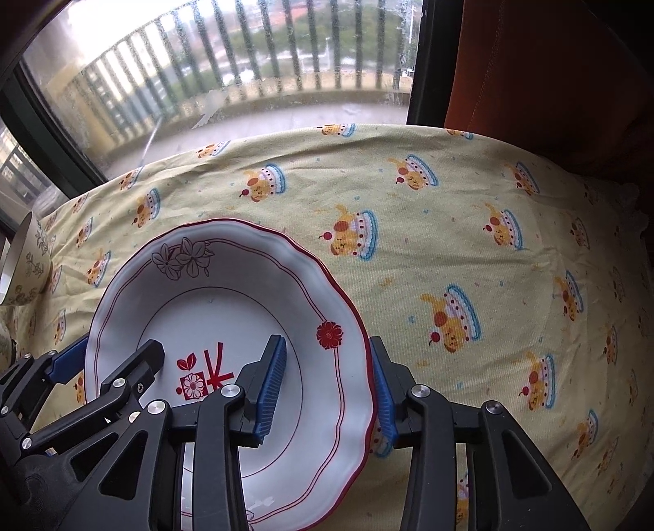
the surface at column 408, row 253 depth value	0.149 m
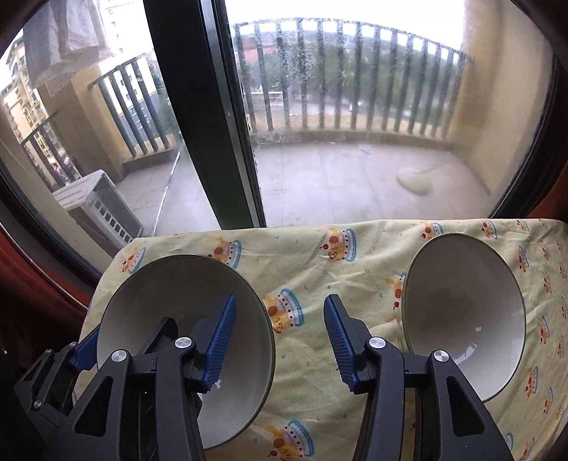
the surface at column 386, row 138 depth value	0.354 m
